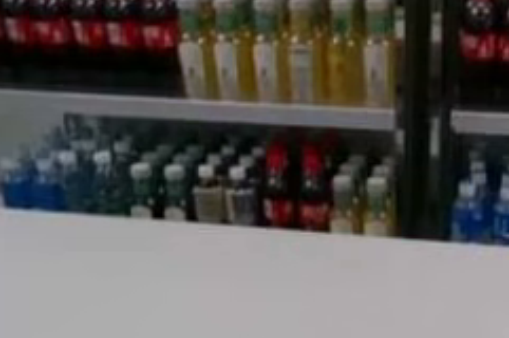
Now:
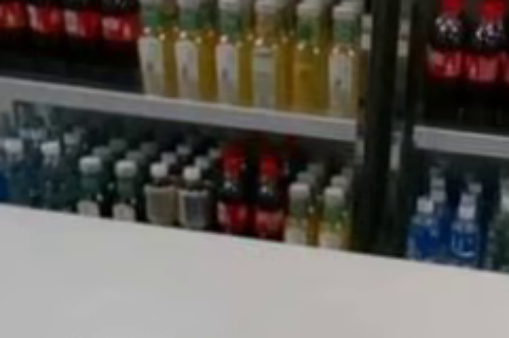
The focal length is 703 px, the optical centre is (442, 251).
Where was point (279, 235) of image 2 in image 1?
[326, 227]
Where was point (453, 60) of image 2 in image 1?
[486, 42]
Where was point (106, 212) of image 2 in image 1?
[158, 215]
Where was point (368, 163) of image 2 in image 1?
[408, 151]
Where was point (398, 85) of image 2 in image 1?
[432, 71]
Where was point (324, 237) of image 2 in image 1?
[369, 226]
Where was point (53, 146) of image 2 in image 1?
[105, 155]
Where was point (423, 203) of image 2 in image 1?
[464, 187]
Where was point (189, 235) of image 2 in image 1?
[245, 231]
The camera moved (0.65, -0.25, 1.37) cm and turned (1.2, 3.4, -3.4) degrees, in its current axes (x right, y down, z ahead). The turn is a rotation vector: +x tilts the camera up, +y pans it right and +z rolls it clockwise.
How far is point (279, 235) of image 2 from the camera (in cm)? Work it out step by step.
Match in image 1: (326, 227)
Lens distortion: small
Without the rotation = (326, 227) rotated by (-1.2, -3.4, 3.4) degrees = (284, 233)
Disparity in x = 284 - 279 = 5 px, too small to triangulate
Estimated depth ≈ 143.2 cm
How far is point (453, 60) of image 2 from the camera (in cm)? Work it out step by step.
Match in image 1: (486, 42)
Lens distortion: small
Without the rotation = (486, 42) rotated by (-1.2, -3.4, 3.4) degrees = (456, 60)
Disparity in x = 456 - 453 = 3 px, too small to triangulate
Estimated depth ≈ 128.2 cm
